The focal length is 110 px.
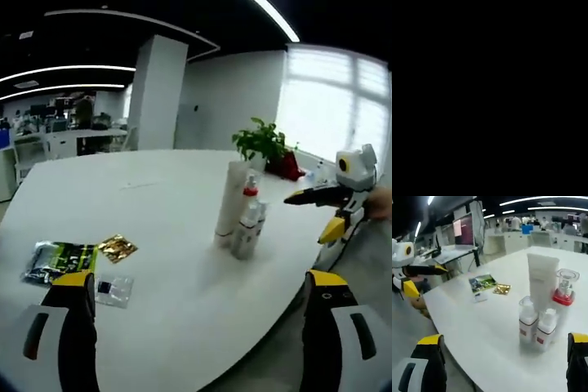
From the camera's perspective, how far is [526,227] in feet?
7.75

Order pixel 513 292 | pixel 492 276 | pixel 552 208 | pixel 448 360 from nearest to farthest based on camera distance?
pixel 448 360 < pixel 513 292 < pixel 492 276 < pixel 552 208

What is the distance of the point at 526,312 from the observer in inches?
6.99

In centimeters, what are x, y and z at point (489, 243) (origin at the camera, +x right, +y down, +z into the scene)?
(-4.5, -166.8, 342.0)

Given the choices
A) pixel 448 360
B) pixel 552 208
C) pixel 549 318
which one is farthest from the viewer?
pixel 552 208

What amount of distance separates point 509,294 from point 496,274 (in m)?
0.21

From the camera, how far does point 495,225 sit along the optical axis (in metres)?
4.45

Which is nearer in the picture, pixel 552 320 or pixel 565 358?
pixel 552 320

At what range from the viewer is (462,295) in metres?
0.47

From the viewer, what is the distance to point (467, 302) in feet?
1.40

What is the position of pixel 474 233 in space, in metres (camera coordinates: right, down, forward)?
(-0.111, -0.376, 0.615)

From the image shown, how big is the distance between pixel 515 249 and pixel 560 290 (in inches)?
114.13

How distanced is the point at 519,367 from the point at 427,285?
5.559 feet

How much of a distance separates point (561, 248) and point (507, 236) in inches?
60.56

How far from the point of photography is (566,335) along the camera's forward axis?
21.6 centimetres

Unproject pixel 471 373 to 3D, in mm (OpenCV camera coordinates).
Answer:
(-48, 175, 196)

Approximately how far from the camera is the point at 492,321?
1.054ft

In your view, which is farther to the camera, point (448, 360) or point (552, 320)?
point (448, 360)

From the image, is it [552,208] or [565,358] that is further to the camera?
[552,208]

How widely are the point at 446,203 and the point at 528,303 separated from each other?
0.93 metres

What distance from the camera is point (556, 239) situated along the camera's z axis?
1.84 m

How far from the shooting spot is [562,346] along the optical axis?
0.20 metres

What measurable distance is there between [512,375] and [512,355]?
5.1cm
